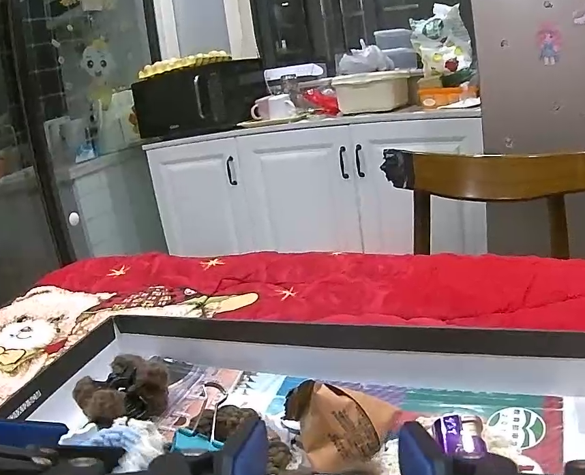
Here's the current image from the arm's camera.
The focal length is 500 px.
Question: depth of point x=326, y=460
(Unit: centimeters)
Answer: I'd say 19.8 centimeters.

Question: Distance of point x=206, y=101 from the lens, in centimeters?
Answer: It's roughly 188.3 centimeters from the lens.

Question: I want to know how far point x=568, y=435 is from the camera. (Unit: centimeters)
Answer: The depth is 20.1 centimeters.

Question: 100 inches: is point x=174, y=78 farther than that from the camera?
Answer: no

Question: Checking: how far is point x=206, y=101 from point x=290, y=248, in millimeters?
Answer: ~650 millimeters

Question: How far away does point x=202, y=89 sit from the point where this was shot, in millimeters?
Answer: Estimated at 1872 millimeters.

